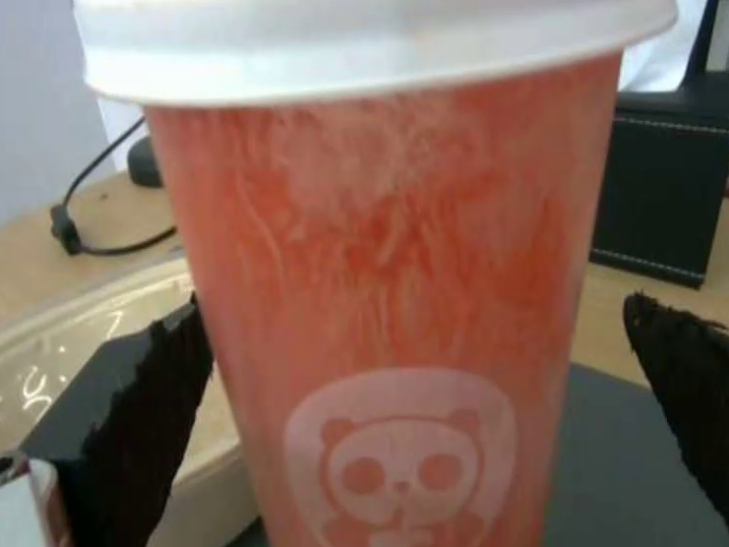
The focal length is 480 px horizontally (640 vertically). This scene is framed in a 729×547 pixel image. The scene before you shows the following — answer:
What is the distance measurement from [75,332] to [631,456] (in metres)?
0.282

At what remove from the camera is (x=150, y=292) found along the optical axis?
0.848 ft

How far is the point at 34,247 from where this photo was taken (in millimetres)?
455

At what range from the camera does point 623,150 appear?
1.091 ft

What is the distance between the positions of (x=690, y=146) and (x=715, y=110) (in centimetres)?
2.1

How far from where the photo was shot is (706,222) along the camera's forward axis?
31.7 centimetres

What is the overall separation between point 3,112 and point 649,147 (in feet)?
3.252

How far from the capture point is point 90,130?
97.4 cm

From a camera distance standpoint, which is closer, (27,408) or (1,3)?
(27,408)

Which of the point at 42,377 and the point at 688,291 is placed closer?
the point at 42,377

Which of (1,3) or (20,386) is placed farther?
(1,3)

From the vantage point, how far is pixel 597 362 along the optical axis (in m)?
0.283

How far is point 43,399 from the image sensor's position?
0.734 ft

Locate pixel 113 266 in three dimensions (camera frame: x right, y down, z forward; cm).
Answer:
(-21.6, -0.5, 42.0)

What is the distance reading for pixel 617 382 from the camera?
0.270 meters

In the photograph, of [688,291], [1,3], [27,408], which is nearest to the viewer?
[27,408]

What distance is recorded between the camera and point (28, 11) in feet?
2.825

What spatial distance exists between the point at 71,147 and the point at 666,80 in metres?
0.999

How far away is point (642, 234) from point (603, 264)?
32mm

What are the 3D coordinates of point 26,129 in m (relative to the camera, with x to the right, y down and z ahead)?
(-0.609, -0.194, 0.889)

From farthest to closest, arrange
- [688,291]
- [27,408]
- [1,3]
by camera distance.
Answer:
1. [1,3]
2. [688,291]
3. [27,408]

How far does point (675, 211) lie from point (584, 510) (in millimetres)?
199

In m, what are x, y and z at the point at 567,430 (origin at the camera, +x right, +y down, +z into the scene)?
(0.108, 0.063, 0.247)
